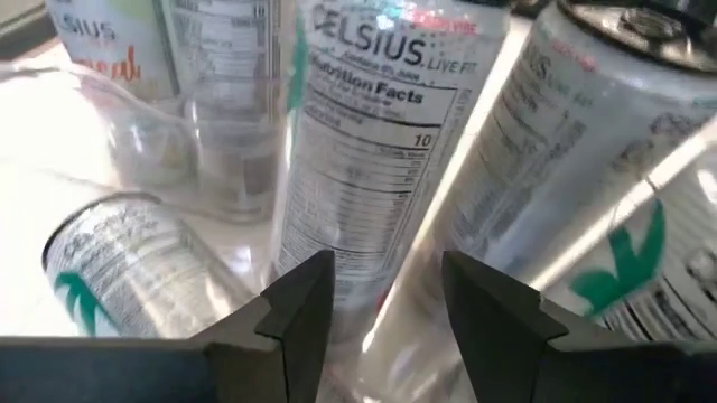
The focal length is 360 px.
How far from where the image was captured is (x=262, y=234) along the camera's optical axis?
0.725 feet

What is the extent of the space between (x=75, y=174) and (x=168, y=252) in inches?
5.21

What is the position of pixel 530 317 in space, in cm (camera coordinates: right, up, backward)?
(3.1, -2.0, -6.6)

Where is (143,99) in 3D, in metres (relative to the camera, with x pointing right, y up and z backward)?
(-0.109, 0.053, -0.181)

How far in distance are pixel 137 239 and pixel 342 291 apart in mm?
89

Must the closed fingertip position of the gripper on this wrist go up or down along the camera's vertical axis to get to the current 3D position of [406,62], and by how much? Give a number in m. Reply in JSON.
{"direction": "up", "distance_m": 0.048}

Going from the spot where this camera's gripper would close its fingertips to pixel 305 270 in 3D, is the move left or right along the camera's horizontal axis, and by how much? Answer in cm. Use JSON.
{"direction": "left", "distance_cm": 2.4}

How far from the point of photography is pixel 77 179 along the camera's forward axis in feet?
0.727

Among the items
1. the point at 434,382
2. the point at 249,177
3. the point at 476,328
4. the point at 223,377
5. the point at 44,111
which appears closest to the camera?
the point at 223,377

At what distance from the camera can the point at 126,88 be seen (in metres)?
0.176

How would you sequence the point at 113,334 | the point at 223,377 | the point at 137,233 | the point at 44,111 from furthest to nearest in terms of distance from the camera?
1. the point at 44,111
2. the point at 137,233
3. the point at 113,334
4. the point at 223,377

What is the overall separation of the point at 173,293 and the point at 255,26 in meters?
0.109

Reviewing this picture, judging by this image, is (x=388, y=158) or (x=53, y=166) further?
(x=53, y=166)

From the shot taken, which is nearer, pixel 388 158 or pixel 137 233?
pixel 388 158

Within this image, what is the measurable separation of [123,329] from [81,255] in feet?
0.120

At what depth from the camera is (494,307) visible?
0.244ft

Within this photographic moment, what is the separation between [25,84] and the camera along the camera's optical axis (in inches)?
10.49

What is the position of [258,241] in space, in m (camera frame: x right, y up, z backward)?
(-0.062, -0.022, -0.217)

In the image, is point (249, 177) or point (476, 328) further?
point (249, 177)

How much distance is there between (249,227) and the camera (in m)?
0.222

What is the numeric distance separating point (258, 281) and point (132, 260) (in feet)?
0.234

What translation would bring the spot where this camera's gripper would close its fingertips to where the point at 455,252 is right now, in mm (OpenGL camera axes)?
(17, 6, 7)

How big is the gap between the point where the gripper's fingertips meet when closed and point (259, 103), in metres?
0.106

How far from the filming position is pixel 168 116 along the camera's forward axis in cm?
18.7

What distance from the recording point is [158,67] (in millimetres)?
170

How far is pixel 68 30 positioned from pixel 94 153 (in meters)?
0.101

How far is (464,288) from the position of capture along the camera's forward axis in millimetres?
89
